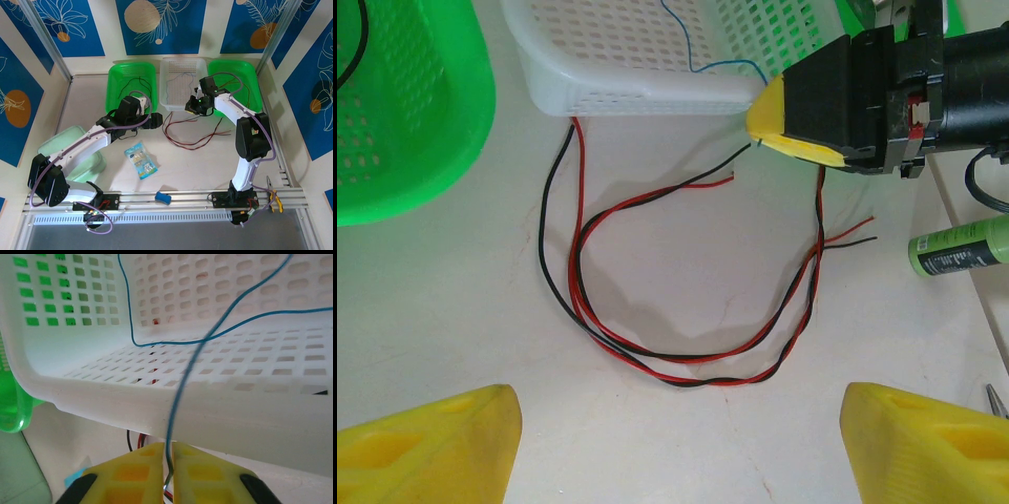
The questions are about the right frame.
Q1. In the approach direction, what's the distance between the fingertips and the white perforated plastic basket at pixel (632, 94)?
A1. 160 mm

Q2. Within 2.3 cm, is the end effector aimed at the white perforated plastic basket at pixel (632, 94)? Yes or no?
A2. no

